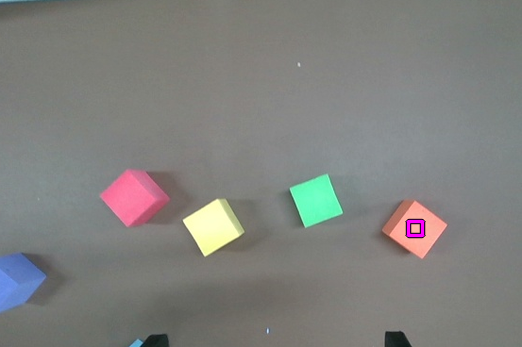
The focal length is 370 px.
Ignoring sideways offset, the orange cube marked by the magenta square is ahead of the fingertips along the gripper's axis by 35.5 centimetres.
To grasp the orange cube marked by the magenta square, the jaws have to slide right.
